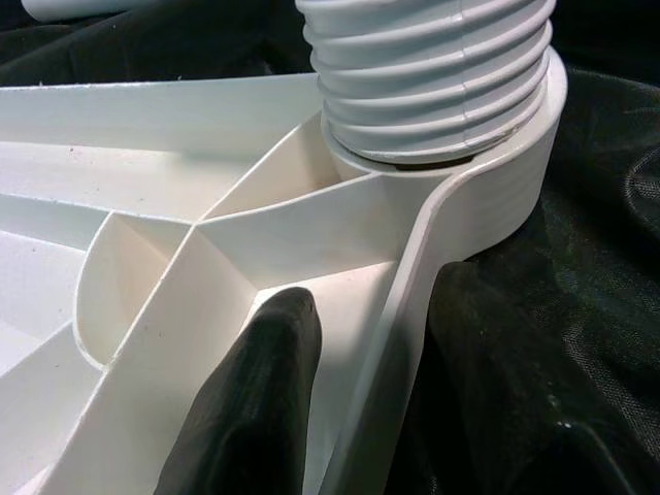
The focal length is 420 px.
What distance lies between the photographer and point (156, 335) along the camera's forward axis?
0.12 m

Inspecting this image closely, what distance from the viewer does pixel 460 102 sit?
0.09 m

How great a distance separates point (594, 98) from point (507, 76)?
79mm

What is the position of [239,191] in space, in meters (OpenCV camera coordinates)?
(-0.032, -0.018, 0.138)

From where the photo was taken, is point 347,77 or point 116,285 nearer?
point 347,77

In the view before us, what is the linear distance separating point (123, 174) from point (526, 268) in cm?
20.8

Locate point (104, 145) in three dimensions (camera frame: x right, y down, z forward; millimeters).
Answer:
(-139, -61, 250)

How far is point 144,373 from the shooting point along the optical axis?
110mm

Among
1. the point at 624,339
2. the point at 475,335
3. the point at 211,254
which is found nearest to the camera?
the point at 475,335

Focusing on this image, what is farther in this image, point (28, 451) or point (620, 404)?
point (28, 451)

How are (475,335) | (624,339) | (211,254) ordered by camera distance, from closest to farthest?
(475,335), (624,339), (211,254)

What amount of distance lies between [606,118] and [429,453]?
0.392 feet

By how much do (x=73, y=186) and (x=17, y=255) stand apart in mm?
50

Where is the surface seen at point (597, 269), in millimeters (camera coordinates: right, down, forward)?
(69, 6, 110)

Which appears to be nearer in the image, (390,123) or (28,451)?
(390,123)

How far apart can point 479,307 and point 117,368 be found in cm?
8.8

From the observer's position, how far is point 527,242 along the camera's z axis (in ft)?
0.40

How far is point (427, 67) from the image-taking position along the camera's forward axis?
3.10 inches

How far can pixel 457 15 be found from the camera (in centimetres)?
7.3

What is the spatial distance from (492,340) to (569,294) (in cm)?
5.4

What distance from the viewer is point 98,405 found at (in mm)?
100

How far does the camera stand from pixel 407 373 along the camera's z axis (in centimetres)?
8.7

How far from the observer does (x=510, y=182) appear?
0.10m
